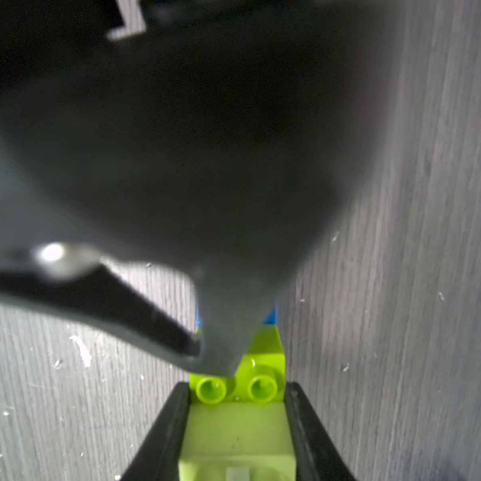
Say the depth of the lime green brick at (x=238, y=445).
A. 8 cm
B. 3 cm
Answer: A
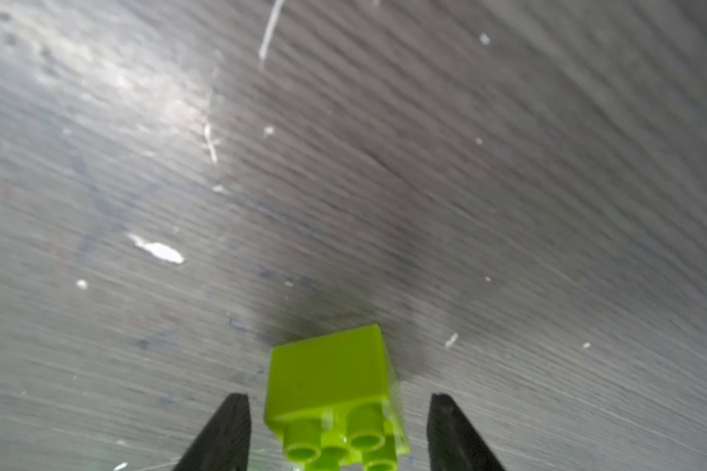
Say the depth of the lime green brick.
A. 31 cm
B. 9 cm
C. 17 cm
D. 56 cm
Answer: B
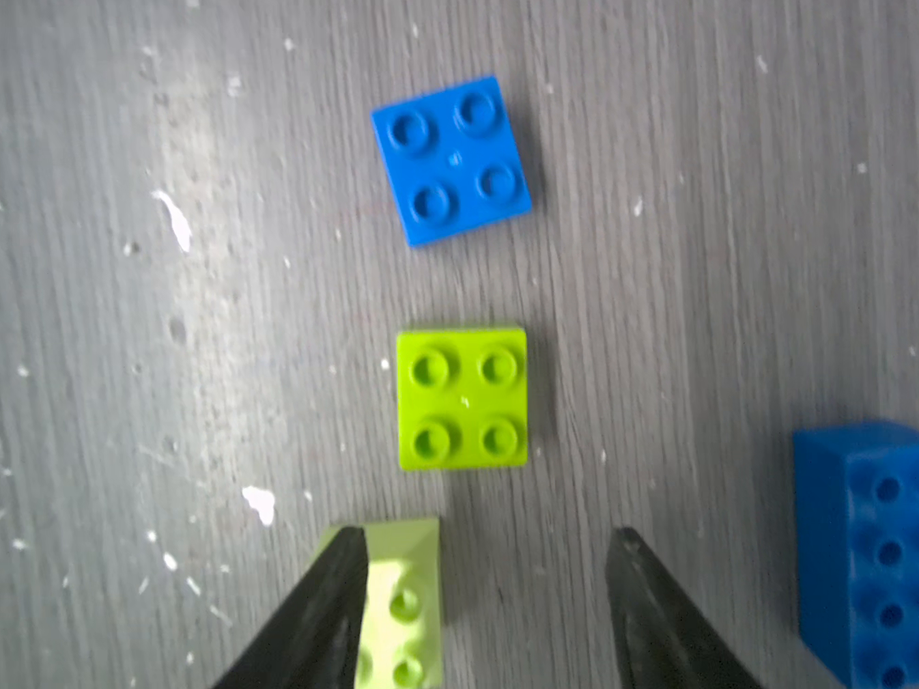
Say the depth of the lime green studded brick at (x=461, y=388).
A. 38 cm
B. 20 cm
C. 11 cm
Answer: C
